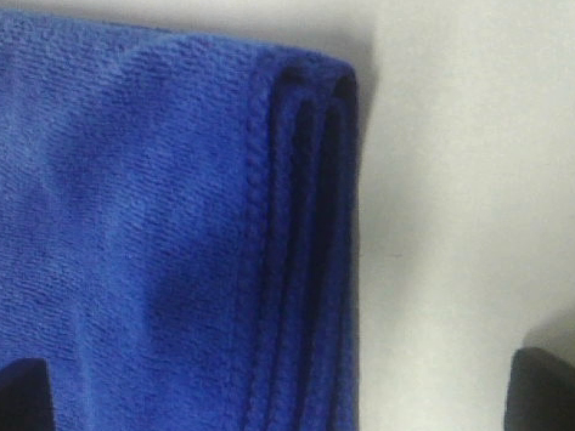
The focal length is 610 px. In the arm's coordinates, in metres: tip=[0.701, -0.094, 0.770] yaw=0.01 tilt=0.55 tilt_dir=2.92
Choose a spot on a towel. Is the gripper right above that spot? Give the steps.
Towel: at (108, 261)
Going straight down, the gripper lands at: (320, 361)
Gap right in the picture ≈ -0.053 m
Gap up in the picture ≈ 0.019 m
Picture right, in the arm's axes = (cos(yaw), sin(yaw)) = (cos(0.01), sin(0.01)) = (1.000, 0.010)
Picture up, in the arm's axes = (-sin(yaw), cos(yaw)) = (-0.010, 1.000)
Move = gap right * picture right + gap up * picture up = -0.053 * (1.000, 0.010) + 0.019 * (-0.010, 1.000) = (-0.053, 0.018) m
Goal = tip + move = (0.701, -0.094) + (-0.053, 0.018) = (0.648, -0.076) m
Length of the move = sqrt((-0.053)^2 + 0.018^2) = 0.056 m
Lined up (within 0.02 m)? 0.056 >= 0.02, so no
